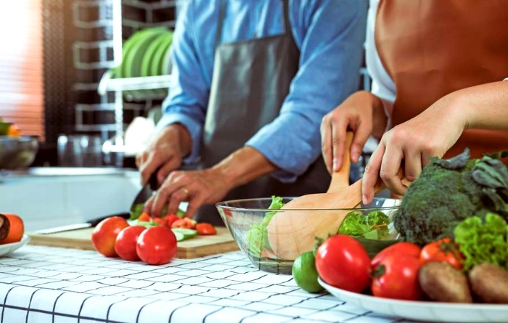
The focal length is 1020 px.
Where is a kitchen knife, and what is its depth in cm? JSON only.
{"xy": [80, 224], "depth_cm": 180.3}
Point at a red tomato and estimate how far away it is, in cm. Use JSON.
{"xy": [343, 263], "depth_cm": 112.4}
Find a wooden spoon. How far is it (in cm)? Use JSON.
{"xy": [313, 221], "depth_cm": 130.2}
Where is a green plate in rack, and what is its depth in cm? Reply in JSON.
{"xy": [139, 52], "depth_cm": 329.7}
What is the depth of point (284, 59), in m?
2.059
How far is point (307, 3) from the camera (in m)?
1.988
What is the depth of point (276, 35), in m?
2.061
